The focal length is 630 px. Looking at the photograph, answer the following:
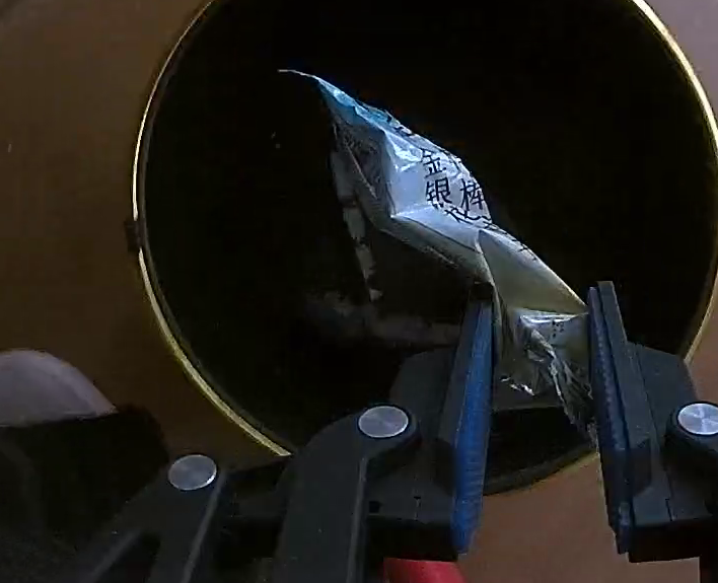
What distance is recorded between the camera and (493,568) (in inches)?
20.30

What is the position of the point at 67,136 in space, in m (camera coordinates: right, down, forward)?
(-0.271, -0.120, 0.511)

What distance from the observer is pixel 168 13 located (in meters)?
0.515

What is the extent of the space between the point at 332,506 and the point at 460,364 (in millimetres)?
36

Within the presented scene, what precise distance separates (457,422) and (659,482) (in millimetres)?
27

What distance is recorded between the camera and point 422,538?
70 millimetres

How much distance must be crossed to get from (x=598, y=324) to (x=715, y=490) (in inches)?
1.73

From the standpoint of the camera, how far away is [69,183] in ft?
1.674

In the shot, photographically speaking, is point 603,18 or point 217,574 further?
point 603,18

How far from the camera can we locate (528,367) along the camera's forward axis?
117 millimetres

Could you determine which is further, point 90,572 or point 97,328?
point 97,328

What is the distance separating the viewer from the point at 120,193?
1.676 feet

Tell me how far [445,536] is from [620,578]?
55.5 cm

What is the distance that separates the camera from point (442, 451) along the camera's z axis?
7.8cm

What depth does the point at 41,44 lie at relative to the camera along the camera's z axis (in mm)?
514

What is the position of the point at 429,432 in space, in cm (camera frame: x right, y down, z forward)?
(0.9, 2.0, 8.5)
